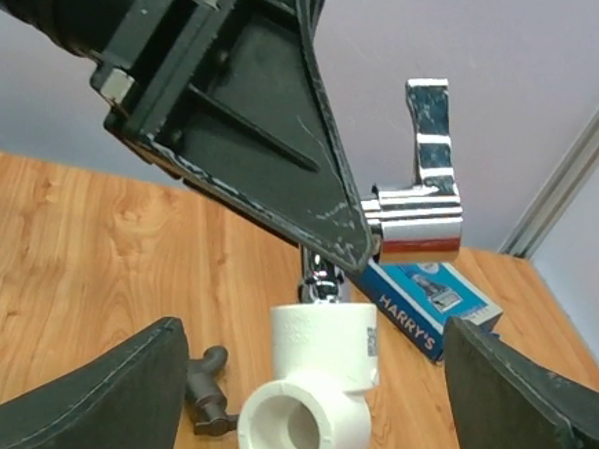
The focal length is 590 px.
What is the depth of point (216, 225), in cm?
62.4
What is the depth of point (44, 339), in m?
0.44
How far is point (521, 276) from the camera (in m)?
0.79
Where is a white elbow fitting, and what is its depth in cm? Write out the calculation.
Location: (305, 419)
Endpoints: (248, 398), (364, 398)
Apparent size = 364 - 248 = 116 px
True size ≈ 3.8 cm
Depth = focal length * true size / apparent size = 590 * 3.8 / 116 = 19.3 cm
